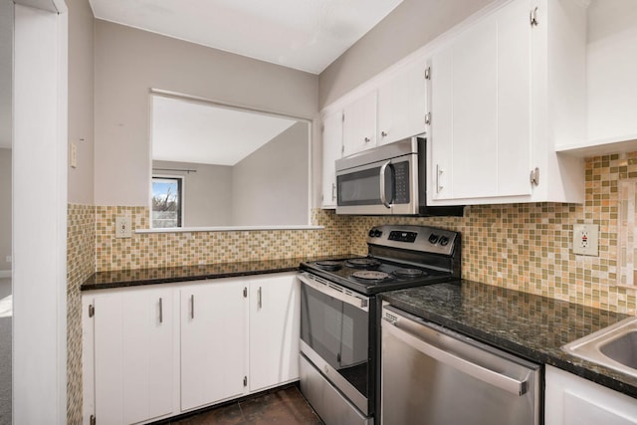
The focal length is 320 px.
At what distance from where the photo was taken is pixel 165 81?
2.17m

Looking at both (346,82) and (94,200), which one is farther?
(346,82)

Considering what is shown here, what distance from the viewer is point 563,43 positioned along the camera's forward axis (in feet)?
3.93

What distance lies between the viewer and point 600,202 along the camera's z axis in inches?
49.4

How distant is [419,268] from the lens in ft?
6.41

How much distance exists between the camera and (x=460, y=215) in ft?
5.88

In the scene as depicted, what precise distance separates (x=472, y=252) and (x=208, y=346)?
64.2 inches

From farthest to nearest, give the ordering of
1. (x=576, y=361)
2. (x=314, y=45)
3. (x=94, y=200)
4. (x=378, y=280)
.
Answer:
(x=314, y=45) > (x=94, y=200) > (x=378, y=280) > (x=576, y=361)

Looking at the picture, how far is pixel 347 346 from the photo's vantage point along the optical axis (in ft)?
5.46

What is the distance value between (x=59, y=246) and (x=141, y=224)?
81 cm

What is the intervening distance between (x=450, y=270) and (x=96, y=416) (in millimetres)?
2044

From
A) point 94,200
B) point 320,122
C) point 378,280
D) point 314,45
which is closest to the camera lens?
point 378,280

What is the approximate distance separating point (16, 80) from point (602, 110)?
89.9 inches

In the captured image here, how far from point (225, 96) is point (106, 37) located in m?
0.78

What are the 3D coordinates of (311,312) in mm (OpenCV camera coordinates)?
(-49, 648, 2053)

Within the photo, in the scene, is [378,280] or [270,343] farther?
[270,343]

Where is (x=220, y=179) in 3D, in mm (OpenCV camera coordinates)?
(-767, -257, 2465)

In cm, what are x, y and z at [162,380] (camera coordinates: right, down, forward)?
(-88, 95, 178)

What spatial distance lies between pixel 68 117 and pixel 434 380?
1861mm

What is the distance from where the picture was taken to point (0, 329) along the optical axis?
10.2 feet

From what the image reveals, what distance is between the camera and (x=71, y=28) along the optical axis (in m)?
1.44

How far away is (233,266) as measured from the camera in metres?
2.19
